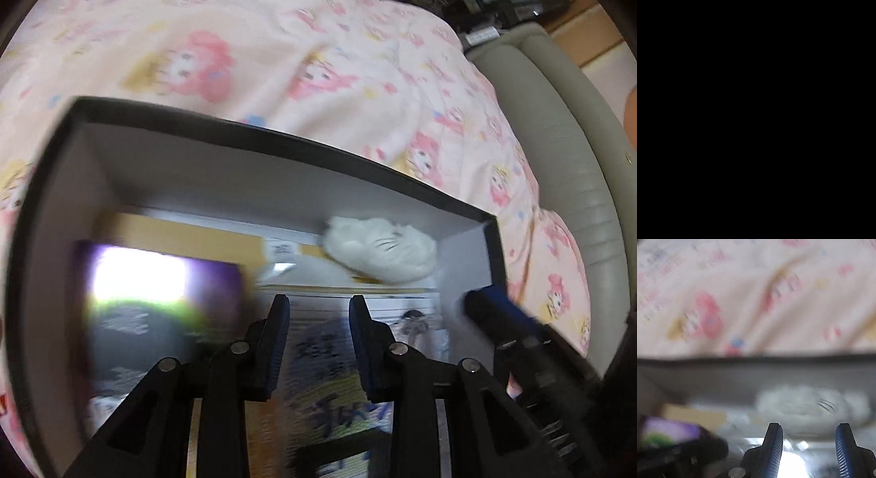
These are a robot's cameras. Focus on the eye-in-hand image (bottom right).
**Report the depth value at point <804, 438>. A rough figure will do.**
19 cm

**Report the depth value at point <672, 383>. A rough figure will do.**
26 cm

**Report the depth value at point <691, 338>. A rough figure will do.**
34 cm

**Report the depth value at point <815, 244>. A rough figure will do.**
42 cm

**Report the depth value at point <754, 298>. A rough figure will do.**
33 cm

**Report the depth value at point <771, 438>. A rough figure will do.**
10 cm

